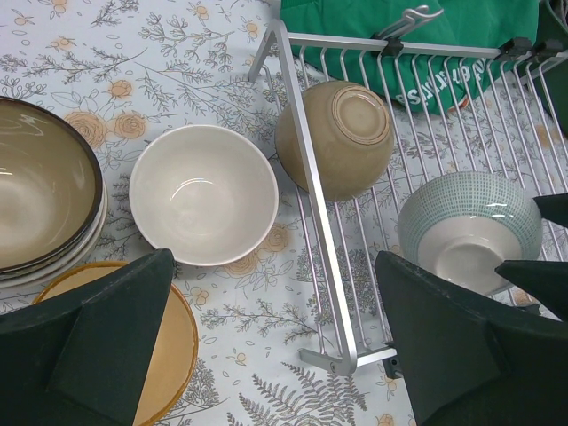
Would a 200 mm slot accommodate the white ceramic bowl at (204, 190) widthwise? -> yes
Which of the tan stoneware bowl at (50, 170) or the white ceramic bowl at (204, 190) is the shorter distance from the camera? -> tan stoneware bowl
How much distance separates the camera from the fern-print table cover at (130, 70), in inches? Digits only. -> 13.4
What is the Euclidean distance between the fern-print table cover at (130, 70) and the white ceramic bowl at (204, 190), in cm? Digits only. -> 14.4
